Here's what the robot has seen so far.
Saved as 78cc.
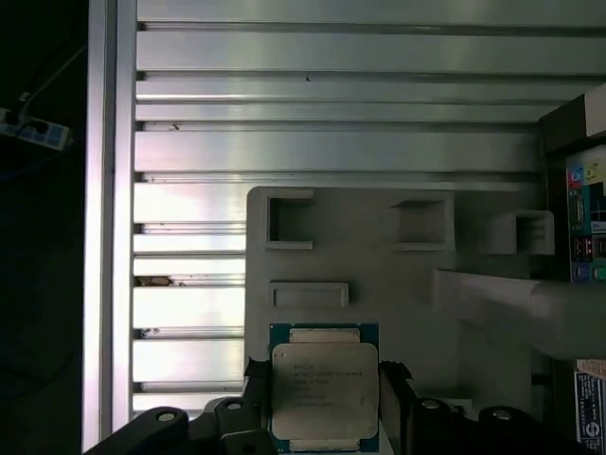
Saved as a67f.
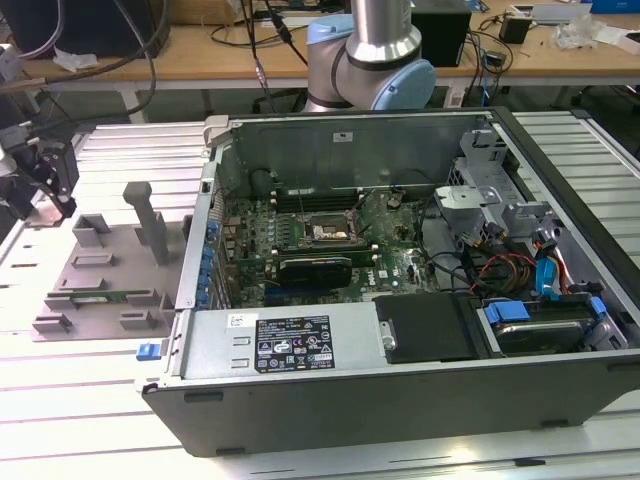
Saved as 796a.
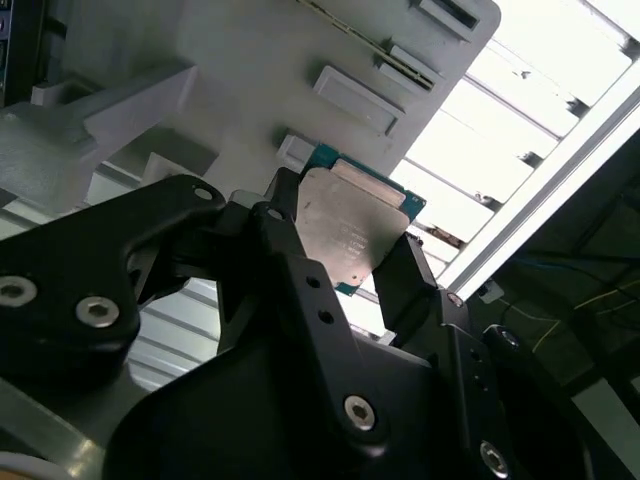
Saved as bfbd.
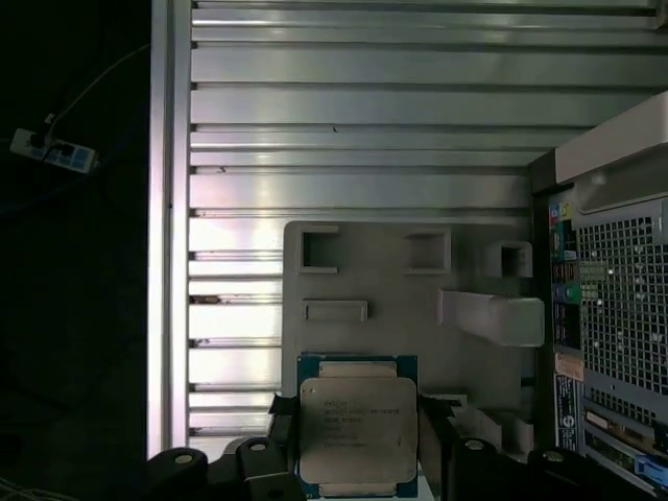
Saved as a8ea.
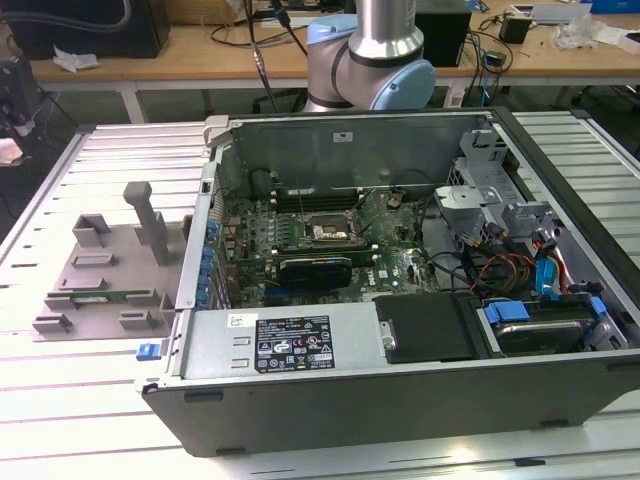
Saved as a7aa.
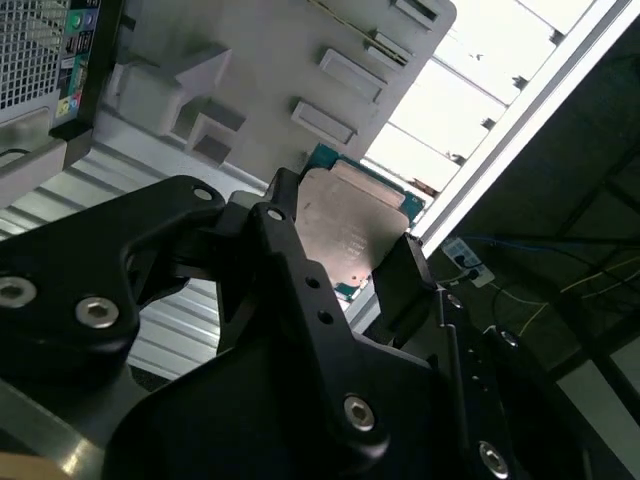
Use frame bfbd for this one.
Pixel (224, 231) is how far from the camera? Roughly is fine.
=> ~38 centimetres
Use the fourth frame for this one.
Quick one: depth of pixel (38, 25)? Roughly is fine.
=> ~120 centimetres
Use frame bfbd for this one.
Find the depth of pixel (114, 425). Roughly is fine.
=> ~116 centimetres
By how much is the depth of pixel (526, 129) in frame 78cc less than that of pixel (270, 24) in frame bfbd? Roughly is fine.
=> 9 centimetres
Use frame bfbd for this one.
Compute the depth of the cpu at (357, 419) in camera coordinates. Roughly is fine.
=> ~15 centimetres
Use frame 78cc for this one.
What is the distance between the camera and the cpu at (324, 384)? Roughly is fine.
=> ~15 centimetres
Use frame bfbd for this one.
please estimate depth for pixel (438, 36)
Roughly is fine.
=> ~39 centimetres
